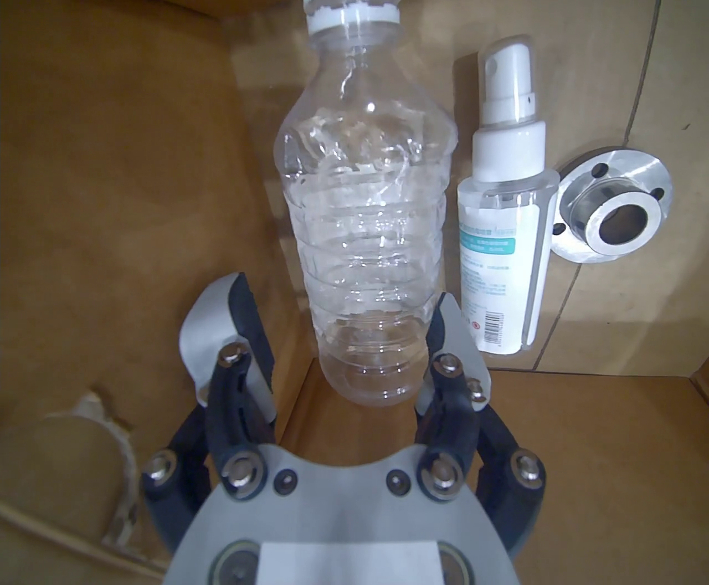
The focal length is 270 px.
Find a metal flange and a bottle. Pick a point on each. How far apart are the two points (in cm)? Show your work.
Metal flange: at (614, 200), depth ≈ 11.1 cm
Bottle: at (508, 200), depth ≈ 10.8 cm
Offset in the image plane ≈ 5.4 cm
Depth offset = 11.1 - 10.8 = 0.3 cm
Distance = sqrt(offset in the image plane^2 + depth offset^2) = sqrt(5.4^2 + 0.3^2) = 5.4 cm
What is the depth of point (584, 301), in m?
0.151
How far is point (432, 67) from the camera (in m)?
0.106
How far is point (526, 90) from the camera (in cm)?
9.7
